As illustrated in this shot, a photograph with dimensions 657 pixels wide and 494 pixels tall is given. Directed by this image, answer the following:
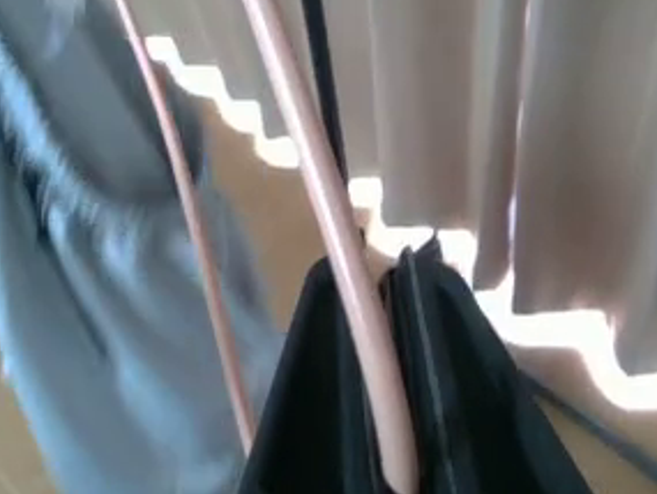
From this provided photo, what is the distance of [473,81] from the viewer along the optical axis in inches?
36.40

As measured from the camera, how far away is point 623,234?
3.049ft

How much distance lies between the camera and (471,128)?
100.5cm

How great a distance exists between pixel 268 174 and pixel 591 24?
31.11 inches

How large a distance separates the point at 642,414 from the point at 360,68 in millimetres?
639

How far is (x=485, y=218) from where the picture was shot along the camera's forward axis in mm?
1080

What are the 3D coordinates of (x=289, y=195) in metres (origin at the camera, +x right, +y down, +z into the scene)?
(-0.073, -0.094, 1.396)

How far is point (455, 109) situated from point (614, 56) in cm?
29.0

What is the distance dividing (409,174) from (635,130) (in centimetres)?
41.7

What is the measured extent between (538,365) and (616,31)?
0.58 meters

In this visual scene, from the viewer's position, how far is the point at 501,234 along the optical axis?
109.4cm

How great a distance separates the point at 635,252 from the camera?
933mm

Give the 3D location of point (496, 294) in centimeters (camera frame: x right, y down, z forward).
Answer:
(27.4, 7.8, 120.9)

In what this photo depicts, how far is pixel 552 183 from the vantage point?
949 mm

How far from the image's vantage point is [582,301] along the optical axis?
3.613 ft

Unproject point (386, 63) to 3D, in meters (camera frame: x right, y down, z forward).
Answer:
(0.075, -0.236, 0.985)

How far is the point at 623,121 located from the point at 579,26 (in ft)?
0.40

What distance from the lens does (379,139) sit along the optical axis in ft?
3.70
